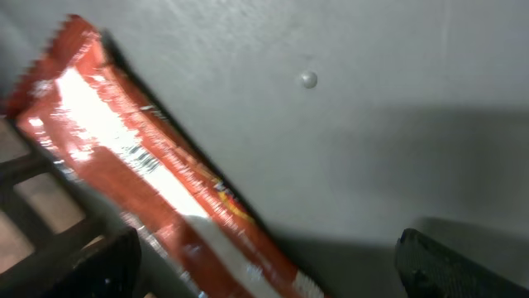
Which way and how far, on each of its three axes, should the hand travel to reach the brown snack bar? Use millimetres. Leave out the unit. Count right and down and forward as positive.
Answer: (-75, -40, 33)
